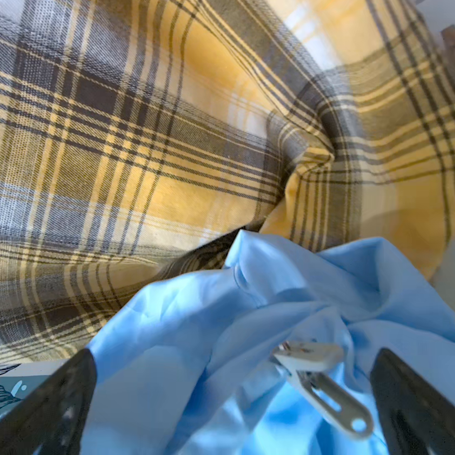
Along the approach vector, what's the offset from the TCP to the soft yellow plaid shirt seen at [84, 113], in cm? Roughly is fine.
around 13 centimetres
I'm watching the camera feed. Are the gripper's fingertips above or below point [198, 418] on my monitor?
above
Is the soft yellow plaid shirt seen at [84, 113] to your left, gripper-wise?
yes
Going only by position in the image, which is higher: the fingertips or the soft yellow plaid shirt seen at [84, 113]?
the soft yellow plaid shirt seen at [84, 113]
